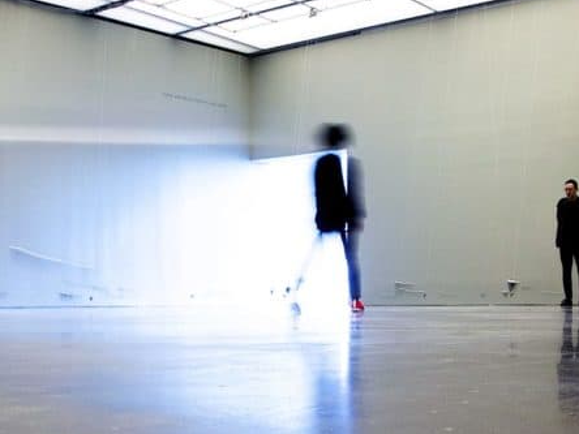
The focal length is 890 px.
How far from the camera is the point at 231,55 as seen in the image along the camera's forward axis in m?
25.2

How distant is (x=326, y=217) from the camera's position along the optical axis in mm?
10066

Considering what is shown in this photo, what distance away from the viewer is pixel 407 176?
22.2 meters

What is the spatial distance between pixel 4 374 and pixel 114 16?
2042 cm

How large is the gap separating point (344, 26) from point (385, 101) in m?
2.23

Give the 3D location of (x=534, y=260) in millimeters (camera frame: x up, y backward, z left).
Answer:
(-954, -19889, -5451)

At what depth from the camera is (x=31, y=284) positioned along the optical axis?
20125mm

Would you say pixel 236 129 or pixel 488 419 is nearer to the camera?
pixel 488 419

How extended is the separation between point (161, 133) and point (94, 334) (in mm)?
18544

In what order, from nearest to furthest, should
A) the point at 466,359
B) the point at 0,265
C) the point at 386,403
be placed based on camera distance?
the point at 386,403, the point at 466,359, the point at 0,265

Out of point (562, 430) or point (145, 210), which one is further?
point (145, 210)

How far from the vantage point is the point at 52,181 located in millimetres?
20803

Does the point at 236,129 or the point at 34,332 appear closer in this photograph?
the point at 34,332

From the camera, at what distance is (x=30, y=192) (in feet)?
66.7

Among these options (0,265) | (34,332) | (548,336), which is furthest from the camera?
(0,265)

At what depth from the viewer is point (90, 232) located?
2149 centimetres

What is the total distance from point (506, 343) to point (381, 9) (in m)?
18.6

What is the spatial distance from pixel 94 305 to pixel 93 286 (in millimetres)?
1795

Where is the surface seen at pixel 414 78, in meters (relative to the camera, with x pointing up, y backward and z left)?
(3.49, -22.31, -3.14)

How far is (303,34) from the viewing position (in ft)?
78.0

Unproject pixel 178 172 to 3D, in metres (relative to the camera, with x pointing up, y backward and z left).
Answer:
(1.19, -23.65, 2.99)

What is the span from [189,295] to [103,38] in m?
7.08

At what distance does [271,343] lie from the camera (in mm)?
4031
